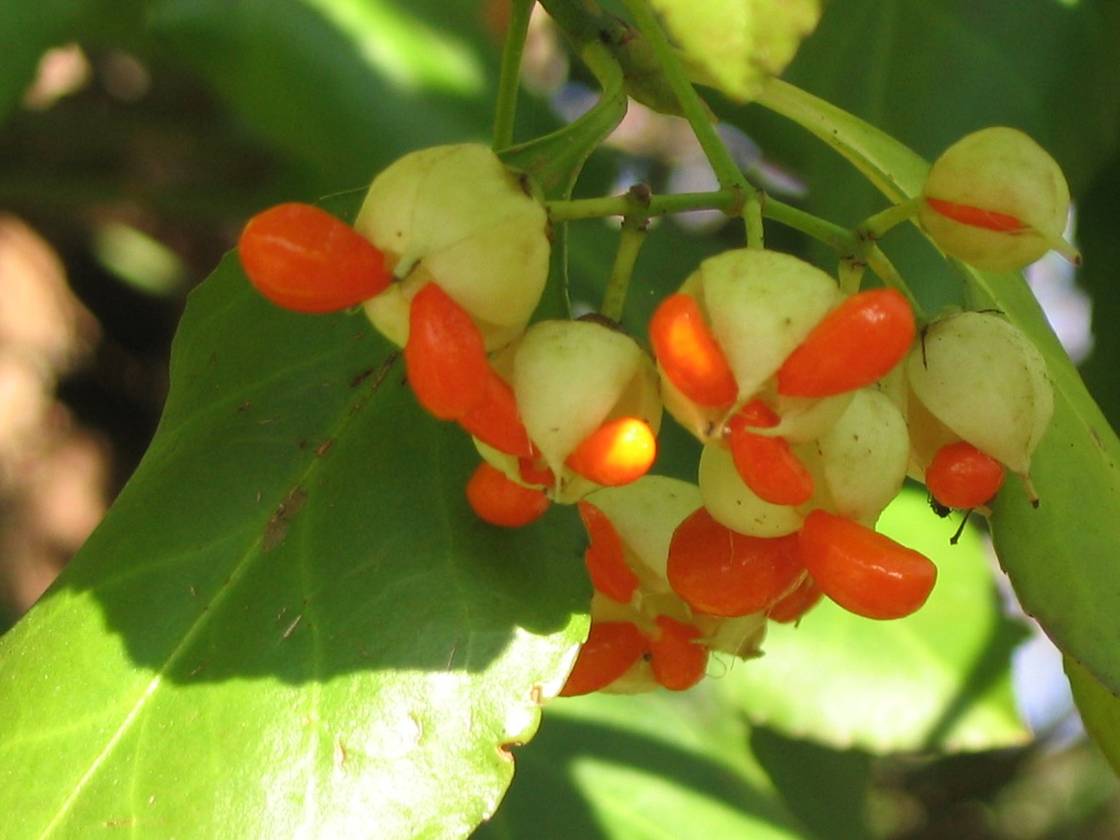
Input: Please report the distance between the lens and the fruit cluster.
Output: 0.103 m
Input: How far is the pale yellow seed capsule at pixel (457, 238) from me, looking through this camera?
Output: 0.106 m
Input: Camera distance of the green stem at pixel (625, 260)?
Output: 0.115 m
Input: the depth at the sunlit orange seed at pixel (310, 260)?
Output: 0.103 m
Input: Please report the distance between the lens and the spot at pixel (228, 538).
Output: 0.124 m
Input: Need depth of the spot at pixel (284, 698) from the camera.
Output: 0.118 m
Input: I'd like the distance from the camera to the spot at pixel (483, 277).
Output: 0.107 m
